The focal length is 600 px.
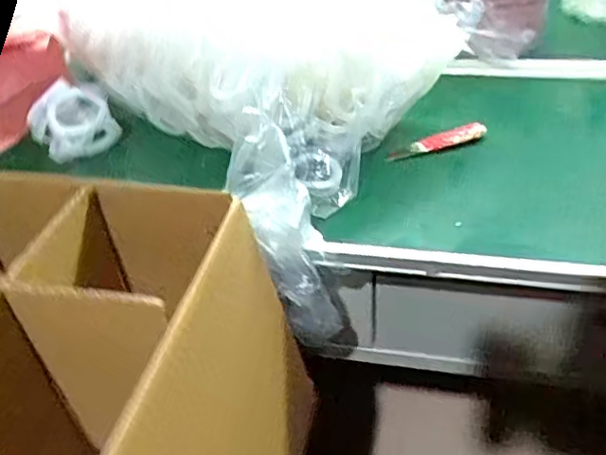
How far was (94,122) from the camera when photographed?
62.5 centimetres

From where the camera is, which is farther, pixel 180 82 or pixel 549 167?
pixel 549 167

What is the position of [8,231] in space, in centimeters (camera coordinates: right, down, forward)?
(-24.2, 0.3, 48.9)

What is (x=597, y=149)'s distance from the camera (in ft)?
2.569

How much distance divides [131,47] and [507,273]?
43.6 cm

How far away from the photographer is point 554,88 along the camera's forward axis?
0.708 m

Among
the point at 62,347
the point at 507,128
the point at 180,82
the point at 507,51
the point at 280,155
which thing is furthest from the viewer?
the point at 507,51

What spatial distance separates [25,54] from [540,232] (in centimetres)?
69.8

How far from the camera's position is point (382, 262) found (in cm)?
46.6

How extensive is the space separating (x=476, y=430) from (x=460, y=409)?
0.145ft

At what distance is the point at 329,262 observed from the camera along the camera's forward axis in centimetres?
47.8

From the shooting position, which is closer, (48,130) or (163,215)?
(163,215)

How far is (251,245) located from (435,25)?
33.8cm

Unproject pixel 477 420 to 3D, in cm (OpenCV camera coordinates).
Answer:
(26.8, 29.6, 91.6)

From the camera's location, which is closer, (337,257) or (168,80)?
(337,257)

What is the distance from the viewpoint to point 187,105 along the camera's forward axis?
58.6cm

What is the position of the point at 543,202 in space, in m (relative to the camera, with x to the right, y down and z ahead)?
(0.334, -0.035, 0.827)

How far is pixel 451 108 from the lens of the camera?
26.17 inches

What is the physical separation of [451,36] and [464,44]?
0.035 metres

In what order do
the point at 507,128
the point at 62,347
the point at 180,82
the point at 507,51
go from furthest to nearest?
1. the point at 507,51
2. the point at 507,128
3. the point at 180,82
4. the point at 62,347

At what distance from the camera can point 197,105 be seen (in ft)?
1.902

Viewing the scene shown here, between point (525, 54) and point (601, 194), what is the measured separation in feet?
0.789

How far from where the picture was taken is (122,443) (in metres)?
0.275
